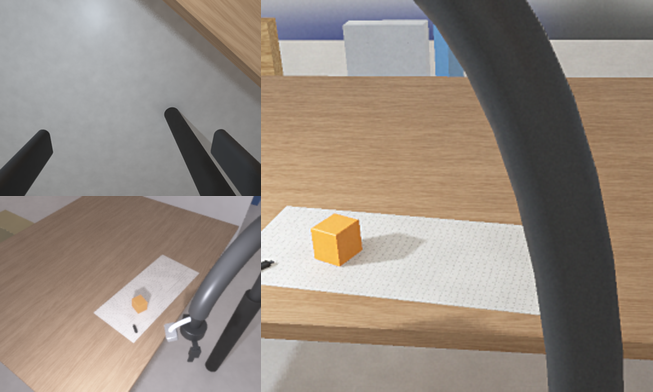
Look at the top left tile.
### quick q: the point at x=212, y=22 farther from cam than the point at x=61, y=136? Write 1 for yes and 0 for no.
0

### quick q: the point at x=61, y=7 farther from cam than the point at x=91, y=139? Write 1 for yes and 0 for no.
0

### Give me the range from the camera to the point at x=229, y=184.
1.182 m

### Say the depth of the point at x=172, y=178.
1.154 m

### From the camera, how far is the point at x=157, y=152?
1.073 m

